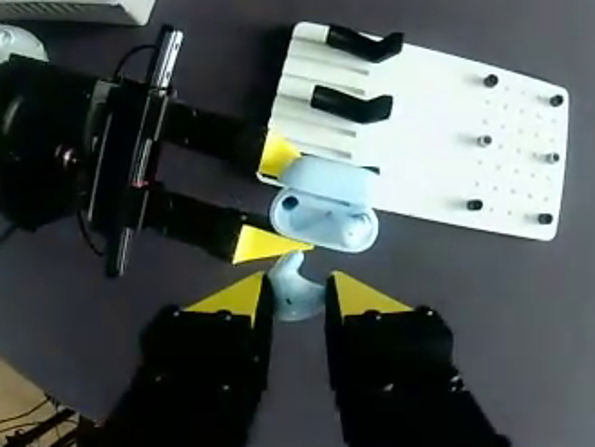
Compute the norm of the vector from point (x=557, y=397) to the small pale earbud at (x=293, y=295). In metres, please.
Approx. 0.410 metres
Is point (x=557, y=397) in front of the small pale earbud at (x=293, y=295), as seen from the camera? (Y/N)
N
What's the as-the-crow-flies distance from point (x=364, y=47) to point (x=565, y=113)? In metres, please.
Approx. 0.225 metres
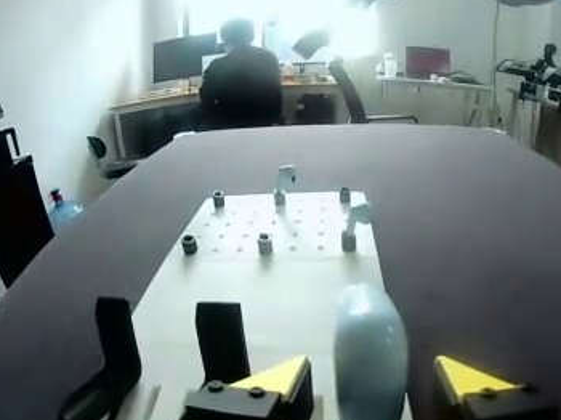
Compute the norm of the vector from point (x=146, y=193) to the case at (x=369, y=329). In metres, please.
Approx. 0.377 metres
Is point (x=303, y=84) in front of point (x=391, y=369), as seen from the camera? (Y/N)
N
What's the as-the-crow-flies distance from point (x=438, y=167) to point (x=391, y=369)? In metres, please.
Approx. 0.367 metres
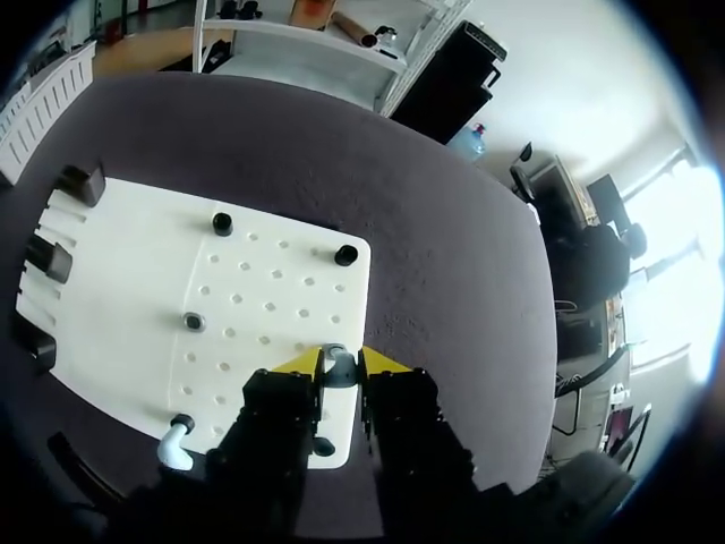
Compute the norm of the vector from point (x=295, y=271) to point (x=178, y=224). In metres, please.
Approx. 0.084 metres
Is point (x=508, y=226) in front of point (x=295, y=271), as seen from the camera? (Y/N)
N
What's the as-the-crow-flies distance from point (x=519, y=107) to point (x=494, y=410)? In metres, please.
Approx. 2.052 metres
